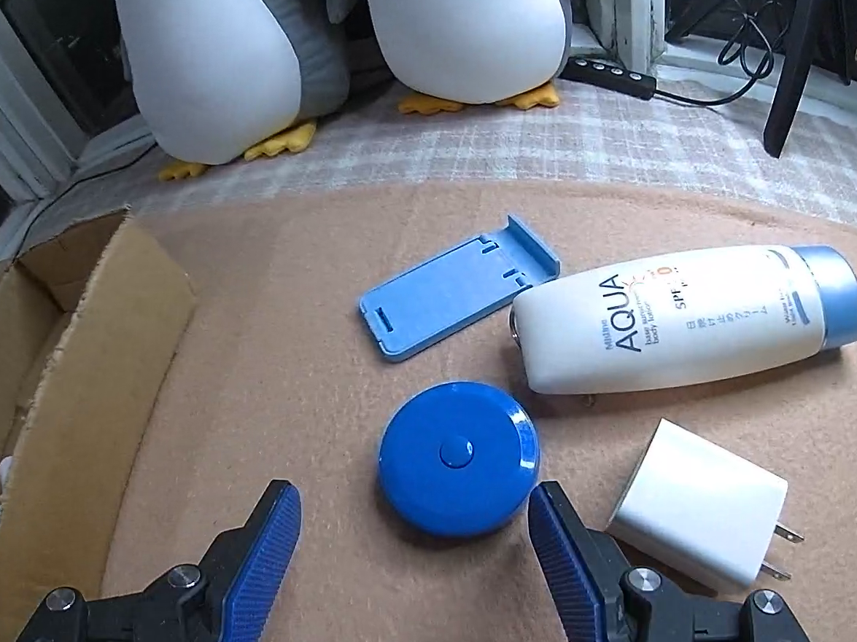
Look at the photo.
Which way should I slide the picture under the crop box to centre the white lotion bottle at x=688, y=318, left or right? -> Left
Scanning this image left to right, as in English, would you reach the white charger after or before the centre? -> After
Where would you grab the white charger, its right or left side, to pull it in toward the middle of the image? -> Left
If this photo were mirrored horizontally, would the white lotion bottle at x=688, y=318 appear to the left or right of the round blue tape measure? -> Left
